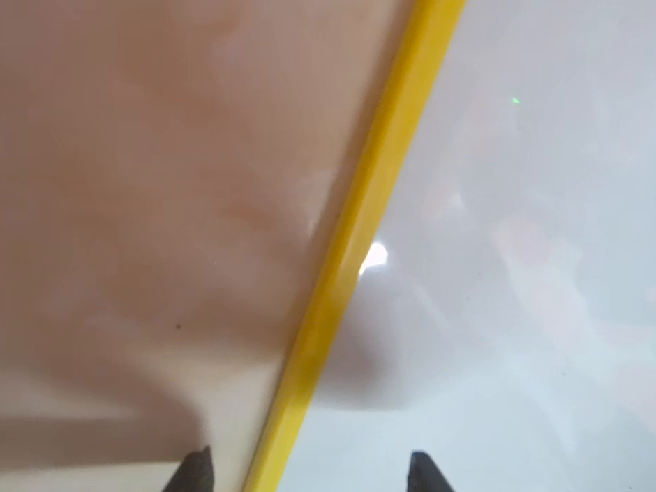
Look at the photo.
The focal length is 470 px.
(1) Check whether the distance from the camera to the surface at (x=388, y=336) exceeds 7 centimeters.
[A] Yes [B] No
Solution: A
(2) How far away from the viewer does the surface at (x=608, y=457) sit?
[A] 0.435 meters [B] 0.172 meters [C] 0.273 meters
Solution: B
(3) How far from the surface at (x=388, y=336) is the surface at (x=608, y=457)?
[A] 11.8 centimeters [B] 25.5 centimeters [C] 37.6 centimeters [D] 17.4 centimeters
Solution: A
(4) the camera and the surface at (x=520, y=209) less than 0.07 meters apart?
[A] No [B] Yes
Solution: A
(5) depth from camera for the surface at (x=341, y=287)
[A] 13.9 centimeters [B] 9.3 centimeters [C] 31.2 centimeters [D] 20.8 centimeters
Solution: B
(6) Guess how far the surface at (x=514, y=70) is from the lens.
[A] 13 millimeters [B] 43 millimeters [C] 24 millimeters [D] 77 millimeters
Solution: D
